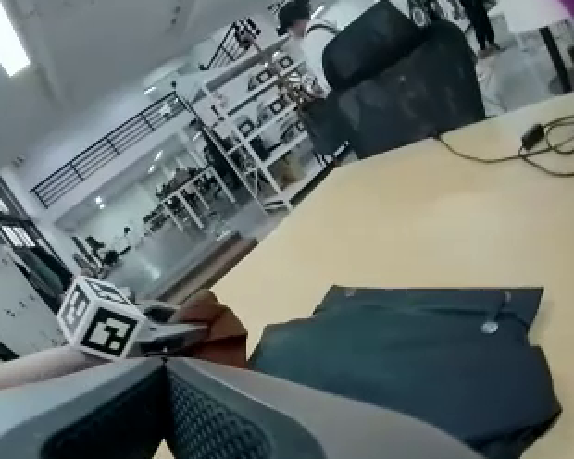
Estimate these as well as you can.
From the lens, the backpack @ (417, 359) is about 1 ft away.
The camera is separated from the spot at (145, 12) by 8 ft.
The spot at (132, 54) is at a depth of 9 ft.
Relative to the camera, the spot at (184, 156) sits at a depth of 12 ft.
